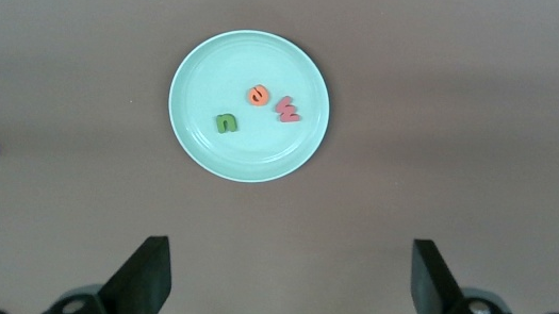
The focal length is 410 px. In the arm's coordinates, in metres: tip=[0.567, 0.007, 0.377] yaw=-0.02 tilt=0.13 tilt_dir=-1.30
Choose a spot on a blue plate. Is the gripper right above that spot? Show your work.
Blue plate: at (237, 138)
Where the gripper would land: (300, 77)
Offset right in the picture ≈ -0.083 m
Offset up in the picture ≈ -0.083 m
Picture right, in the arm's axes = (cos(yaw), sin(yaw)) = (cos(-0.02), sin(-0.02)) = (1.000, -0.020)
Picture up, in the arm's axes = (-sin(yaw), cos(yaw)) = (0.020, 1.000)
Move = offset right · picture right + offset up · picture up = -0.083 · (1.000, -0.020) + (-0.083) · (0.020, 1.000) = (-0.085, -0.081) m
New position = tip + move = (0.567, 0.007) + (-0.085, -0.081) = (0.482, -0.074) m
Length of the move = √((-0.085)² + (-0.081)²) = 0.117 m
Lined up (within 0.02 m)? 0.117 ≥ 0.02, so no
